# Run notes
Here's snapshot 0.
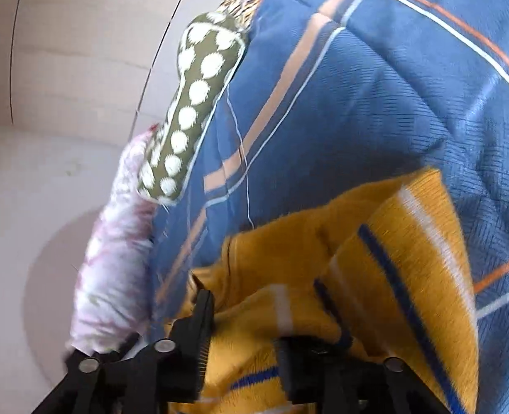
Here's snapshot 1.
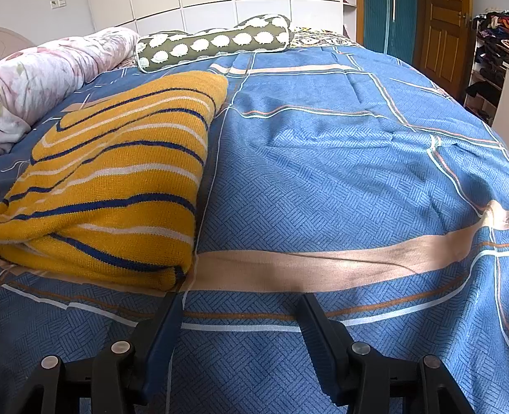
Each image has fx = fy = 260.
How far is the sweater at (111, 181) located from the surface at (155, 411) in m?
0.135 m.
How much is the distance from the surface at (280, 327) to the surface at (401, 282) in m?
0.074 m.
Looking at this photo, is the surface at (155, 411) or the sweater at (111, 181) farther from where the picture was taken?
The sweater at (111, 181).
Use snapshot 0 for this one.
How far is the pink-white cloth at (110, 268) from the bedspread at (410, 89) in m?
0.730 m.
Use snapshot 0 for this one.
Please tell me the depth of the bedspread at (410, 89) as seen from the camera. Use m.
0.108 m.
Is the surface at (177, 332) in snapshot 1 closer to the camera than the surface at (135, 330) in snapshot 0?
Yes.
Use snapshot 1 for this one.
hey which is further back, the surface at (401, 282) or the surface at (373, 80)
The surface at (373, 80).
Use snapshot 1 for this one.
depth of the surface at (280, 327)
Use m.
0.114 m.
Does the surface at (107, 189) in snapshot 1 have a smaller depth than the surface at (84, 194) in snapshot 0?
Yes.
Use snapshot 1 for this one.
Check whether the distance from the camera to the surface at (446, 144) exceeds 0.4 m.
No.
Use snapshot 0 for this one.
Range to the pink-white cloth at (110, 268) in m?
0.609 m.
